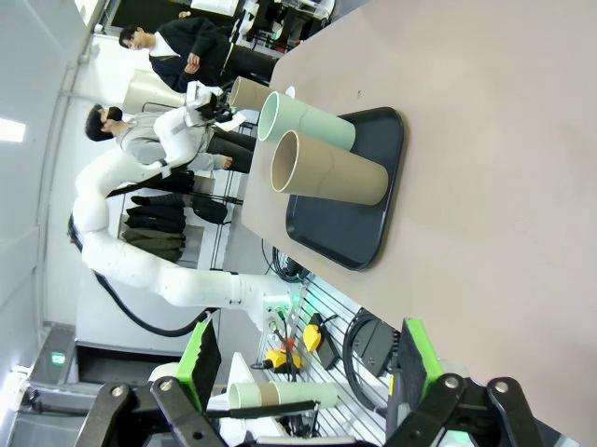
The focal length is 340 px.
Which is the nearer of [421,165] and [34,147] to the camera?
[421,165]

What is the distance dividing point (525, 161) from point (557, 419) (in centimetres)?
26.0

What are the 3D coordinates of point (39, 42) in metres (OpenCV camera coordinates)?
(-2.374, -1.765, 2.041)

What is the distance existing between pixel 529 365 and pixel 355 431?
529 mm

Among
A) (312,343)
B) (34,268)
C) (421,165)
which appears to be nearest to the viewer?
(421,165)

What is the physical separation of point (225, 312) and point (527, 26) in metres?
4.322

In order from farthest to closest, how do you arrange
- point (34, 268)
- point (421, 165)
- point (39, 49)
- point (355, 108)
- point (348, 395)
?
point (34, 268)
point (39, 49)
point (348, 395)
point (355, 108)
point (421, 165)

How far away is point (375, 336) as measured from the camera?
0.667m

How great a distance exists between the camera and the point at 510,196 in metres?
0.308

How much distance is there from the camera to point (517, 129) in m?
0.302

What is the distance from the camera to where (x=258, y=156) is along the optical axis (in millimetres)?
1085

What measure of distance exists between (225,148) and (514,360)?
2253mm

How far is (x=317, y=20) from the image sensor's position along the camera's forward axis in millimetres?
2711

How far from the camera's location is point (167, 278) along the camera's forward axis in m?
0.863

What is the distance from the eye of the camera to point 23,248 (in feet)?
9.315

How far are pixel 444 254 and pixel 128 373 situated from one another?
5406mm

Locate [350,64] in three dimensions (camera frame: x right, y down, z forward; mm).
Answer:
(104, -354, 636)

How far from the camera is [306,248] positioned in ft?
2.278

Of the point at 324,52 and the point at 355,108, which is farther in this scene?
the point at 324,52

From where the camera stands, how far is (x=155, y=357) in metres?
4.594

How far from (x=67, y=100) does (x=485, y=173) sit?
14.462ft

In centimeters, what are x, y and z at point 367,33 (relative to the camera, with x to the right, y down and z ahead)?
(13.6, -40.8, 59.3)
